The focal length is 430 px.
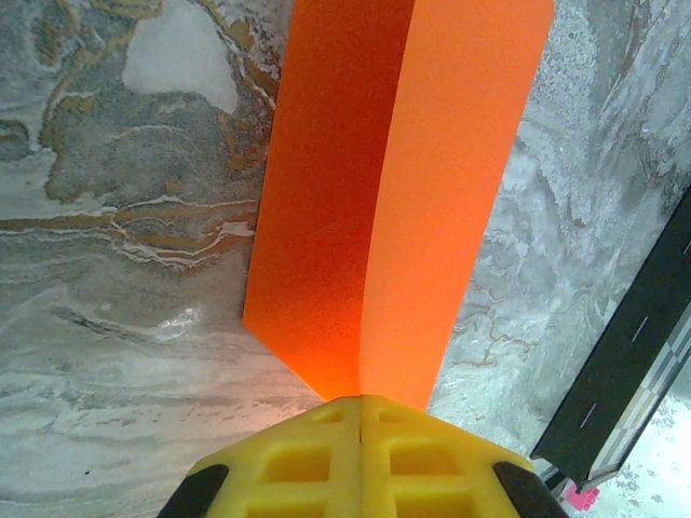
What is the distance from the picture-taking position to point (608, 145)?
0.21 m

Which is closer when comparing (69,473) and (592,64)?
(69,473)

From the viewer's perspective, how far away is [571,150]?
0.622ft

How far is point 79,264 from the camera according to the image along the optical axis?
81mm

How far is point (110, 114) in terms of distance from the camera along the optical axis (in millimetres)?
74

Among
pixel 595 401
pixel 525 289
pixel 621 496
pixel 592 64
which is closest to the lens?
pixel 592 64

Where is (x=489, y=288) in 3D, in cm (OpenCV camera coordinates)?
(6.3, 1.3, 19.1)

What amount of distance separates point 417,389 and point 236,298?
69mm

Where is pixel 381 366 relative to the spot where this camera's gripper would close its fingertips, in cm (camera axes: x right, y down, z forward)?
(0.7, -0.8, 1.5)

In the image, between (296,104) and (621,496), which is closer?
(296,104)

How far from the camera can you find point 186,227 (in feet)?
0.30

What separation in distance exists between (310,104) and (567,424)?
0.36 meters

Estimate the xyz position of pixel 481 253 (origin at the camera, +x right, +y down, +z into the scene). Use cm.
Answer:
(5.3, -0.3, 17.4)

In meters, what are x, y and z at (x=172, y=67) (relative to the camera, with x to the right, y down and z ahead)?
(-0.033, -0.035, 0.077)

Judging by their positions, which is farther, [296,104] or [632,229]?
[632,229]

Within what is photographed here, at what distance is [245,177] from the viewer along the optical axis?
0.312 ft

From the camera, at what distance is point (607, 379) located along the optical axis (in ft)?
1.11

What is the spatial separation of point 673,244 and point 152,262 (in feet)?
1.28

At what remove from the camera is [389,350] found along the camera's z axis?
11.0cm

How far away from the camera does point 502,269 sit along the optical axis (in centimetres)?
19.2

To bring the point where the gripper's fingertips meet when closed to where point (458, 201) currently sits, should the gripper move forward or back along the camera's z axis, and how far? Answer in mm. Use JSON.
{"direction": "forward", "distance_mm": 29}

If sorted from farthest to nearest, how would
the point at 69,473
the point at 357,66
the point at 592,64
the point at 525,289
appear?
the point at 525,289
the point at 592,64
the point at 69,473
the point at 357,66

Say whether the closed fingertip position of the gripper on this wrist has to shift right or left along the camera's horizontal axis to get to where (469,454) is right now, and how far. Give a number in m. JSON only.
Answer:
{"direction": "right", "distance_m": 0.017}

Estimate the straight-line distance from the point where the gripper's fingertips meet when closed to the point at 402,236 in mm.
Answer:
42

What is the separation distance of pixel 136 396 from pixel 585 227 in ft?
0.77

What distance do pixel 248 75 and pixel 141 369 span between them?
7.0 centimetres

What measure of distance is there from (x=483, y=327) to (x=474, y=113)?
11.9cm
